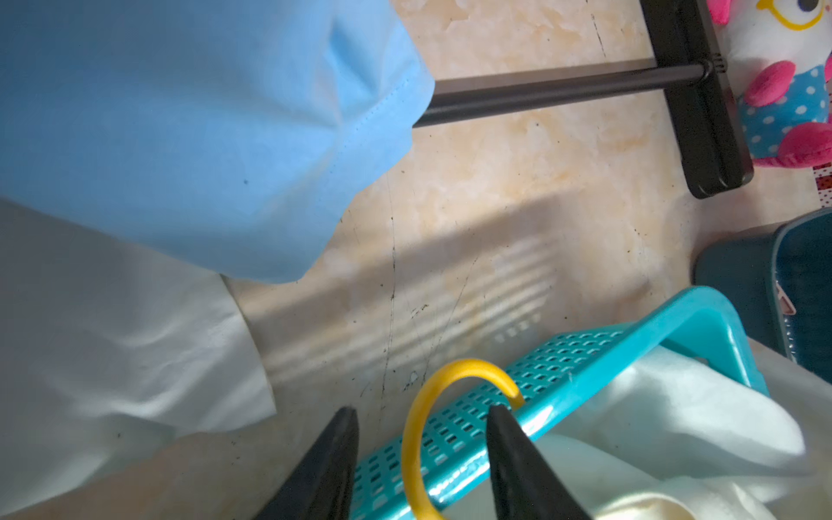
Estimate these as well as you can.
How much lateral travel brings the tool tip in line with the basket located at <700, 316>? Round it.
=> Right by 16 centimeters
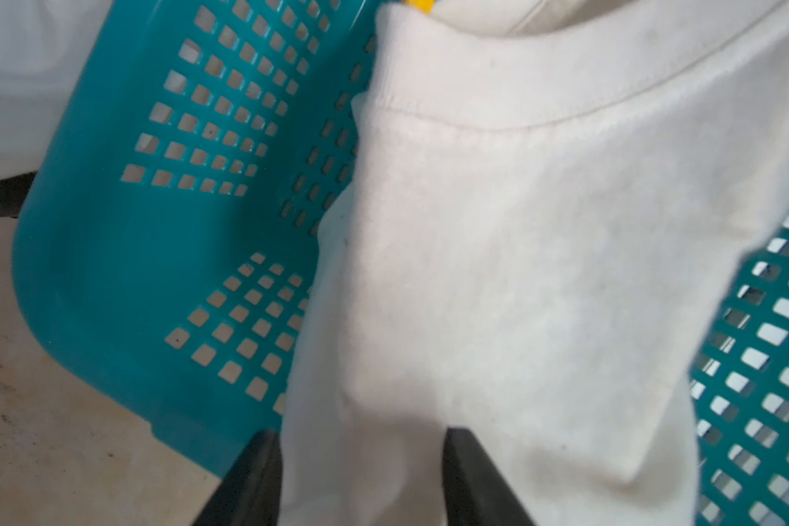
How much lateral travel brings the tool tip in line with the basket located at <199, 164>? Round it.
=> Left by 6 centimeters
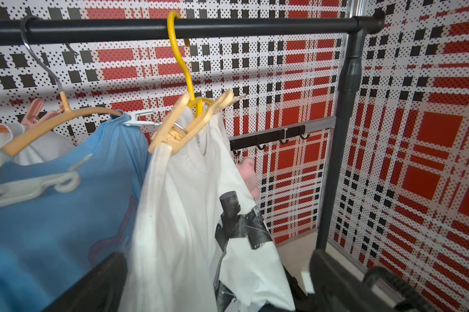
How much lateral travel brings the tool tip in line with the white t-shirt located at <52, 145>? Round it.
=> Left by 27 centimeters
